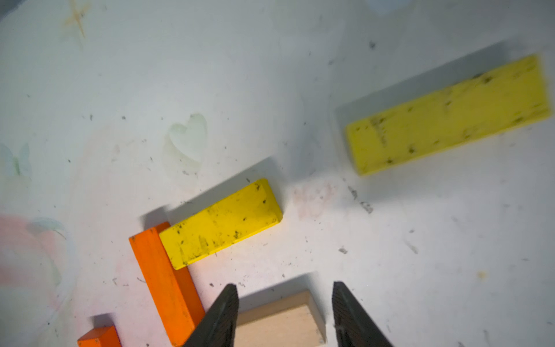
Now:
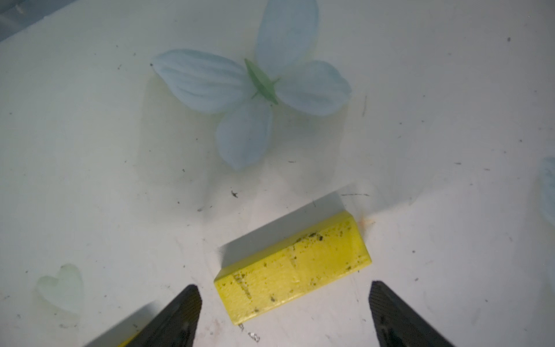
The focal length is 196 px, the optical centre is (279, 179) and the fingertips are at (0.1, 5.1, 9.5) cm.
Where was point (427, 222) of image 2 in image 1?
out of view
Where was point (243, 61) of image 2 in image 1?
out of view
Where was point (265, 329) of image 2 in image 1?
[382, 197]
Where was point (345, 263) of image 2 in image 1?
[514, 114]
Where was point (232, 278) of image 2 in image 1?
[369, 122]
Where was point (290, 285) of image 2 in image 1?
[436, 135]
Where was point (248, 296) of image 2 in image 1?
[383, 145]
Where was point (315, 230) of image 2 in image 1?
[481, 71]
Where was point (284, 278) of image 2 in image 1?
[429, 126]
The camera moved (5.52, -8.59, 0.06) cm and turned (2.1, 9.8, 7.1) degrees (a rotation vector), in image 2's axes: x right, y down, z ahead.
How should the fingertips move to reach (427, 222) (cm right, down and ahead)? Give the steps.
In image 1: out of view, so can't triangulate
Depth by eye: about 12.6 cm
Right of the camera: about 9.5 cm
Down from the camera: about 2.6 cm
Offset = (right, down, depth) - fingertips = (9.5, 2.6, 12.6) - (0.1, 5.1, 9.5) = (9.4, -2.5, 3.1) cm
Would closing now pinch that exact spot? no
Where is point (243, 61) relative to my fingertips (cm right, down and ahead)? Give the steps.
In image 1: out of view, so can't triangulate
Depth by eye: about 12.3 cm
Right of the camera: about -2.3 cm
Down from the camera: about -6.9 cm
Offset = (right, down, depth) - fingertips = (-2.3, -6.9, 12.3) - (0.1, 5.1, 9.5) = (-2.4, -12.0, 2.8) cm
Would closing now pinch that exact spot? no
